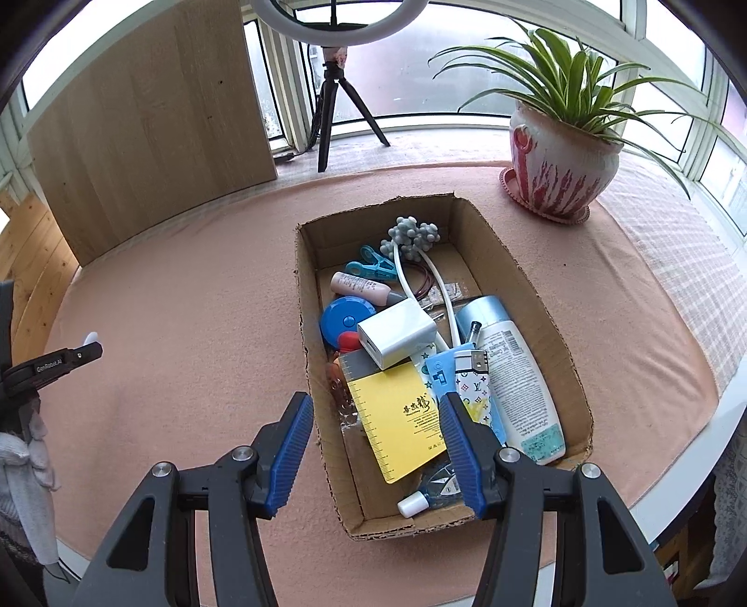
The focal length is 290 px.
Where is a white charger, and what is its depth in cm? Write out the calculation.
Pixel: (400, 331)
Endpoints: (386, 309), (409, 356)
Apparent size = sqrt((409 - 386)^2 + (356 - 309)^2) = 52 px
Actual size ≈ 3.7 cm
Depth = focal length * actual size / apparent size = 290 * 3.7 / 52 = 20.6 cm
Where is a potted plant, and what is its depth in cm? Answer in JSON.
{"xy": [566, 146], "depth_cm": 22.1}
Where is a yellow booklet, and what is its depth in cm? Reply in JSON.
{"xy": [398, 412], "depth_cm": 18.1}
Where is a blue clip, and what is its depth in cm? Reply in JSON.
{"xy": [379, 268], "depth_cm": 26.4}
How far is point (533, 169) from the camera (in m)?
0.28
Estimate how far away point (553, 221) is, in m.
0.33
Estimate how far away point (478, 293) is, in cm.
26.3
